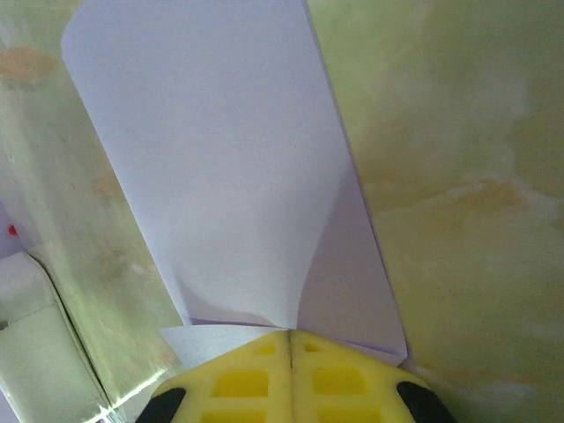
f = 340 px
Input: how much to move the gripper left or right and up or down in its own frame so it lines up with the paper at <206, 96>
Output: 2.1 cm to the left, 6.3 cm up
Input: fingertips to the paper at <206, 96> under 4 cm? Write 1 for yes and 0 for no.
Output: 0
